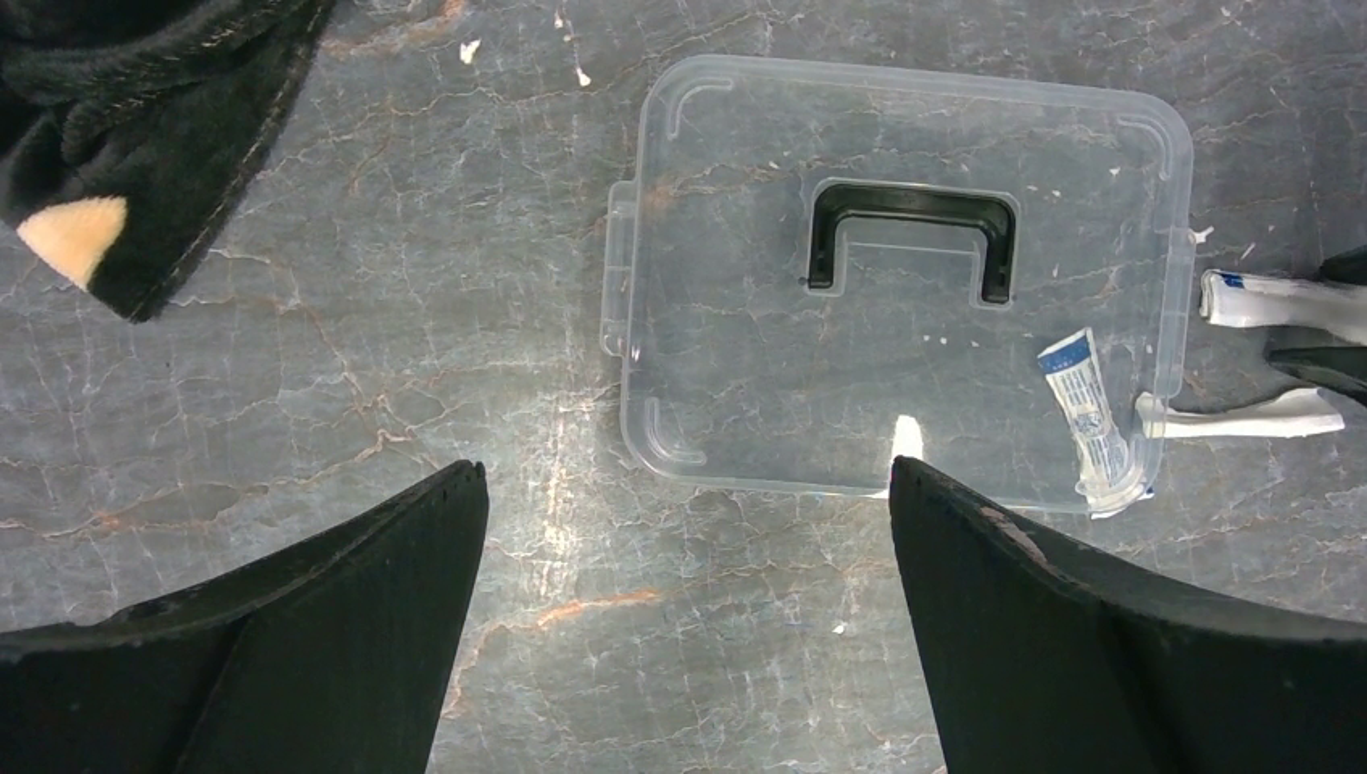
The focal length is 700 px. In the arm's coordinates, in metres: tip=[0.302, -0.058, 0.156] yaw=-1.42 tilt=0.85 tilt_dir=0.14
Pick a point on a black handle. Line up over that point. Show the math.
Black handle: pixel (916, 203)
Spot straight below the gripper: (684, 421)
Offset right in the picture ~ 0.089 m
Offset up in the picture ~ 0.085 m
Picture right, in the arm's axes = (cos(yaw), sin(yaw)) = (cos(-1.42), sin(-1.42)) = (0.150, -0.989)
Picture up, in the arm's axes = (-sin(yaw), cos(yaw)) = (0.989, 0.150)
Move = offset right * picture right + offset up * picture up = 0.089 * (0.150, -0.989) + 0.085 * (0.989, 0.150) = (0.097, -0.075) m
Goal = tip + move = (0.302, -0.058) + (0.097, -0.075) = (0.399, -0.133) m
Length of the move = sqrt(0.097**2 + (-0.075)**2) = 0.123 m
Lined up to begin with (within 0.02 m)? 0.123 >= 0.02, so no
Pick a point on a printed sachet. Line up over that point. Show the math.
Printed sachet: pixel (1088, 411)
Spot straight below the gripper: (684, 421)
Offset right in the picture ~ 0.168 m
Offset up in the picture ~ 0.003 m
Picture right, in the arm's axes = (cos(yaw), sin(yaw)) = (cos(-1.42), sin(-1.42)) = (0.150, -0.989)
Picture up, in the arm's axes = (-sin(yaw), cos(yaw)) = (0.989, 0.150)
Move = offset right * picture right + offset up * picture up = 0.168 * (0.150, -0.989) + 0.003 * (0.989, 0.150) = (0.028, -0.166) m
Goal = tip + move = (0.302, -0.058) + (0.028, -0.166) = (0.330, -0.224) m
Length of the move = sqrt(0.028**2 + (-0.166)**2) = 0.168 m
Lined up to begin with (within 0.02 m)? 0.168 >= 0.02, so no
